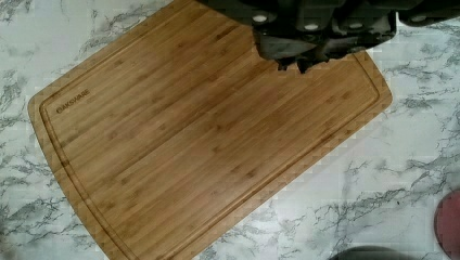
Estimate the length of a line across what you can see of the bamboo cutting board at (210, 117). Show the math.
Physical size ≈ 29.3 cm
Edges: (144, 21), (267, 199)
Size in pixels = sqrt((267 - 144)^2 + (199 - 21)^2) = 216 px
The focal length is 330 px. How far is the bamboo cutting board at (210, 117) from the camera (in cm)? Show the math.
Depth = focal length * physical size / size in pixels = 330 * 29.3 / 216 = 44.8 cm
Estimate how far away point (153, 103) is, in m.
0.440
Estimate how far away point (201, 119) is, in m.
0.433
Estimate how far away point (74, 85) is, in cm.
45.3
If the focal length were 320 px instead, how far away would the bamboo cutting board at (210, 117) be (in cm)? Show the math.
Depth = focal length * physical size / size in pixels = 320 * 29.3 / 216 = 43.4 cm
